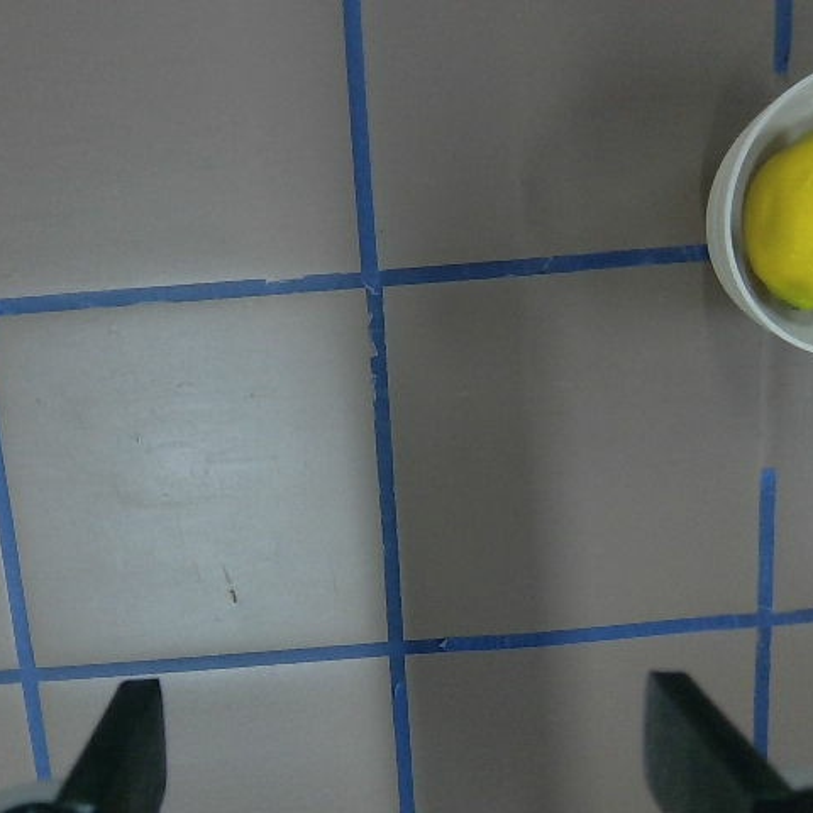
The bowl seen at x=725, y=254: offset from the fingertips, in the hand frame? 18.5 cm to the right / 10.9 cm up / 25.9 cm forward
